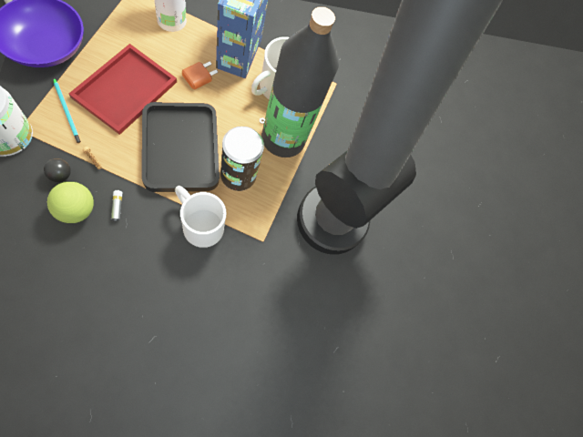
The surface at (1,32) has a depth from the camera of 789 mm.
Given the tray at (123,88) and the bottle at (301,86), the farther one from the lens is the tray.
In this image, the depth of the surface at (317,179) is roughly 633 mm.
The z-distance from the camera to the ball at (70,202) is 675 mm.
